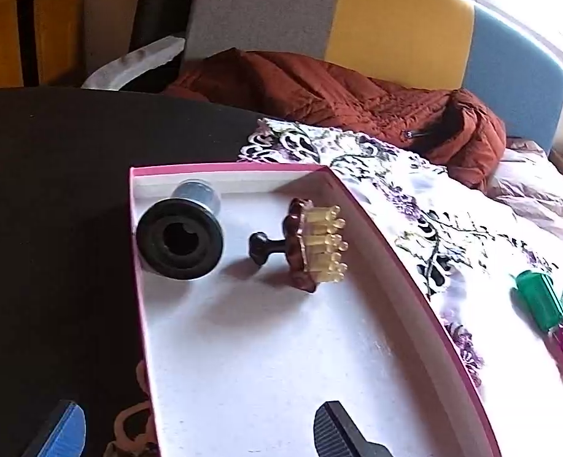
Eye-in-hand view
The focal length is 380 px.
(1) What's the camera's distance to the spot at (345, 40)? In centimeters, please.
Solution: 92.0 centimeters
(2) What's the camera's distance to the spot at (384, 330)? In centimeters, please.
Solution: 26.0 centimeters
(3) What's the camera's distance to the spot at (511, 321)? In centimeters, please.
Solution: 32.1 centimeters
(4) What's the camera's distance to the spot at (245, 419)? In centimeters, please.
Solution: 18.4 centimeters
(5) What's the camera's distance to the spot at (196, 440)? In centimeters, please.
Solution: 16.8 centimeters
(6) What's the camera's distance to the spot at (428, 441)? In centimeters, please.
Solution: 19.7 centimeters
